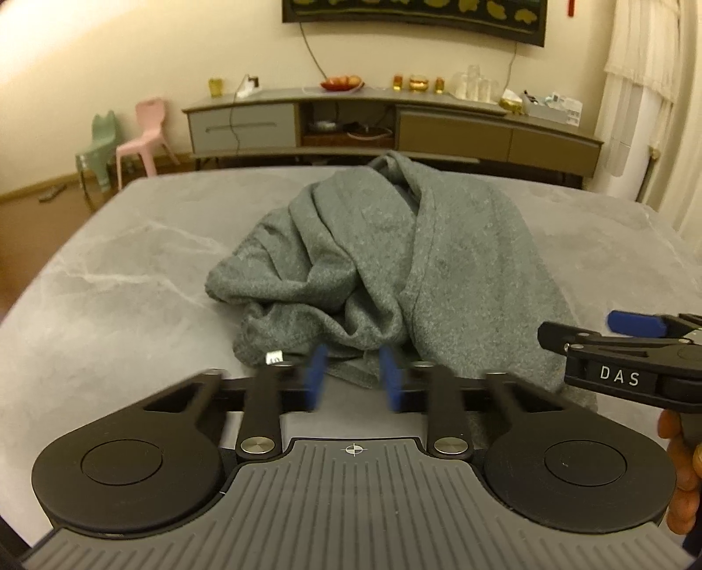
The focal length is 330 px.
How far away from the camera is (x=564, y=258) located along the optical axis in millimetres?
474

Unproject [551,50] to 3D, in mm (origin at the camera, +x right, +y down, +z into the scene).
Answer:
(1248, -1442, 1423)

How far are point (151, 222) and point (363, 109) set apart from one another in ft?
4.639

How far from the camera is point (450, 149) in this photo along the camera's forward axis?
1561 mm

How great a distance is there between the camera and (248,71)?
1.557m

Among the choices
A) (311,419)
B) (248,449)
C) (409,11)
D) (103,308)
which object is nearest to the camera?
(248,449)

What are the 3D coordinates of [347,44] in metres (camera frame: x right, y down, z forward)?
(-0.045, -1.296, 1.500)

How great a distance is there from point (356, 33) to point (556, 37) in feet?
4.231

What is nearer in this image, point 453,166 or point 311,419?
point 311,419

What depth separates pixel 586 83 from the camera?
1450mm

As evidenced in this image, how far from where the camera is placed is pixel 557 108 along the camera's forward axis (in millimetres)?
1529

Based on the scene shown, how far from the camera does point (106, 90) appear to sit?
56.62 inches

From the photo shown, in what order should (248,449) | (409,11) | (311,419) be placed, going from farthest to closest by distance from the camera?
(409,11) > (311,419) > (248,449)

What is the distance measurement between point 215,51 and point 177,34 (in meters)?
0.300

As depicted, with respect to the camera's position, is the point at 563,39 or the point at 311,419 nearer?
the point at 311,419

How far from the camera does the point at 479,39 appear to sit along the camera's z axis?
1.458 metres

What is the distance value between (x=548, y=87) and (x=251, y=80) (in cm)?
188.5

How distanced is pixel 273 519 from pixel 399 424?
25.4 cm

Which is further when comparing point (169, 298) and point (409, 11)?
point (409, 11)

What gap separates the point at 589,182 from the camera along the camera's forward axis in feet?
5.371

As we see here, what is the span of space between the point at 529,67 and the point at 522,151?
0.654 metres

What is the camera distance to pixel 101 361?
298 millimetres

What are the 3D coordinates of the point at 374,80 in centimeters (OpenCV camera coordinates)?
(11.1, -113.4, 164.7)
